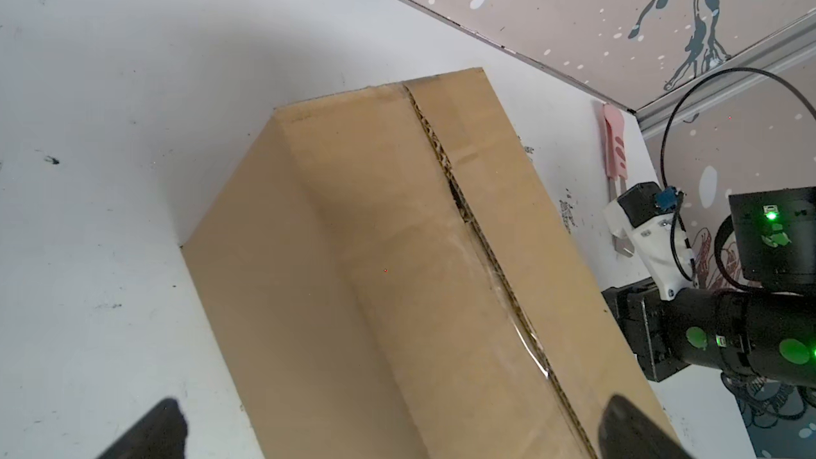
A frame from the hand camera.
<question>What's the remaining forward stroke to the box @ column 424, row 350?</question>
<answer>4.7 centimeters.</answer>
<question>distance left right from fingers to the box @ column 424, row 350?</question>
<answer>1.3 centimeters to the right.</answer>
